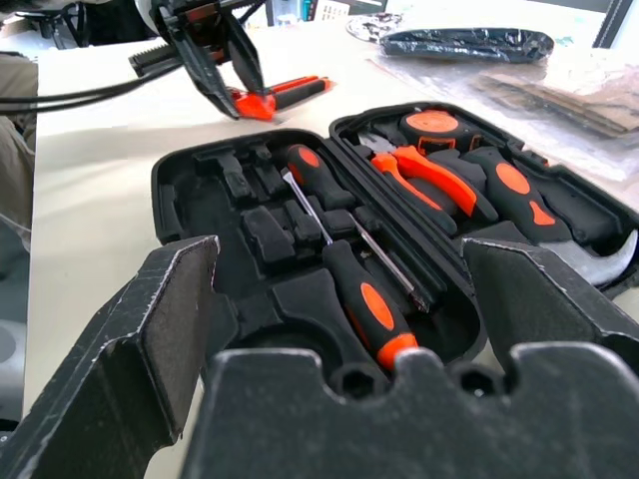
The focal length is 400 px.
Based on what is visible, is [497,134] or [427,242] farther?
[497,134]

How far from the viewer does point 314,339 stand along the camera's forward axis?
0.646 ft

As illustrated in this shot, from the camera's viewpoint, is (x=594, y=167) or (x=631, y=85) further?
(x=631, y=85)

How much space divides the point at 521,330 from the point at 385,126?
12.00 inches

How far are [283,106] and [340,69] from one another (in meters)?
0.175

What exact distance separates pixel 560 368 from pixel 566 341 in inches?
0.65

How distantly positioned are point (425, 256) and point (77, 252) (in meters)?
0.236

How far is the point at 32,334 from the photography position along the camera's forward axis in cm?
22.4

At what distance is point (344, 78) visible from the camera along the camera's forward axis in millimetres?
547

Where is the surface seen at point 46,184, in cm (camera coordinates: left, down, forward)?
(23.7, -4.6, 34.4)

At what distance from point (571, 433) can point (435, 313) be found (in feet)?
0.581

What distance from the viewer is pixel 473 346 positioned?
0.188 metres

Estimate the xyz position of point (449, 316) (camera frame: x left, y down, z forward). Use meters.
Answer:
(-0.073, 0.043, 0.209)

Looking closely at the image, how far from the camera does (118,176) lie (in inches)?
13.76

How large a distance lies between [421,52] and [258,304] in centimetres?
47.2

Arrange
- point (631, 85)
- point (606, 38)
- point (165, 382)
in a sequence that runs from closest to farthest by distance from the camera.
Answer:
point (165, 382) < point (631, 85) < point (606, 38)

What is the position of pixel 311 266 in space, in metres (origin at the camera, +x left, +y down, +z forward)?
(0.002, 0.019, 0.242)

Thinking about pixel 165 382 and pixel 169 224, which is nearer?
pixel 165 382

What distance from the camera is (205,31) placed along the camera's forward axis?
292mm

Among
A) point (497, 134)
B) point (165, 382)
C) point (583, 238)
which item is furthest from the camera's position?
point (497, 134)

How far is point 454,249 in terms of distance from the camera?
0.746ft

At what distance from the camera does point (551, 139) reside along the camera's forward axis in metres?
0.404

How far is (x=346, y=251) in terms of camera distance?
23.1 centimetres
